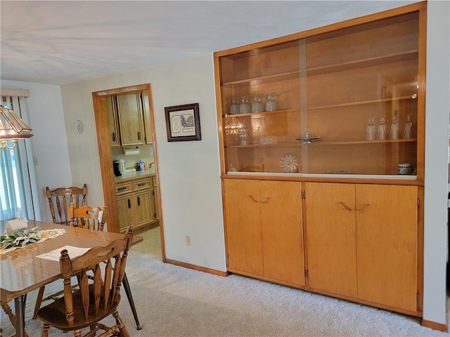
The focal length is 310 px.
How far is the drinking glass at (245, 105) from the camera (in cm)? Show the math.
Opposite edges: (245, 96), (245, 113)
True size ≈ 17.7 cm
Size in the image = 113 − 96 = 17 px
Distance = focal length × true size / size in the image = 310 × 17.7 / 17 = 322.8 cm
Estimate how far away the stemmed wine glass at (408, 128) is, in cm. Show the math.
Opposite edges: (408, 114), (408, 139)
True size ≈ 18.6 cm
Size in the image = 139 − 114 = 25 px
Distance = focal length × true size / size in the image = 310 × 18.6 / 25 = 230.6 cm
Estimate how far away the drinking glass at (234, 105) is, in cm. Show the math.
Opposite edges: (234, 97), (234, 114)
True size ≈ 17.2 cm
Size in the image = 114 − 97 = 17 px
Distance = focal length × true size / size in the image = 310 × 17.2 / 17 = 313.6 cm
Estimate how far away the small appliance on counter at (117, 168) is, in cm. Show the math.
Opposite edges: (115, 160), (118, 176)
True size ≈ 26.8 cm
Size in the image = √((118 − 115)² + (176 − 160)²) = 16 px
Distance = focal length × true size / size in the image = 310 × 26.8 / 16 = 519.2 cm
